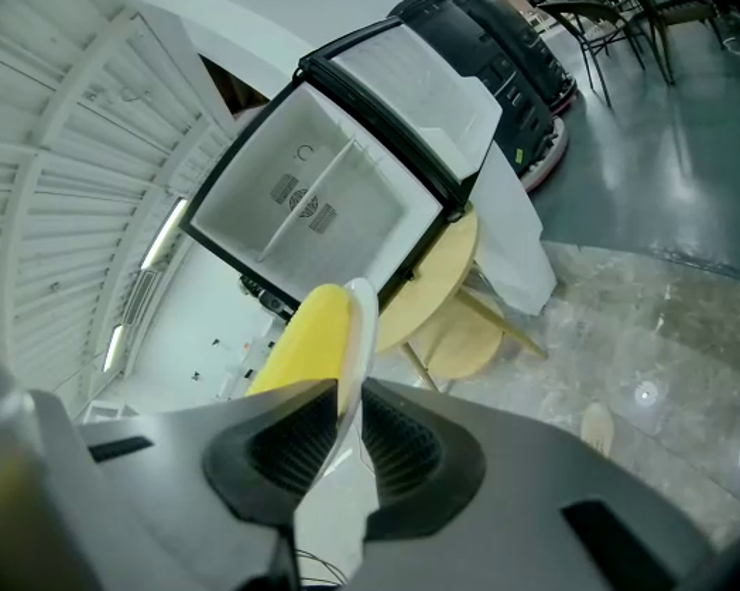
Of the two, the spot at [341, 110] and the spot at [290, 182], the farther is the spot at [290, 182].
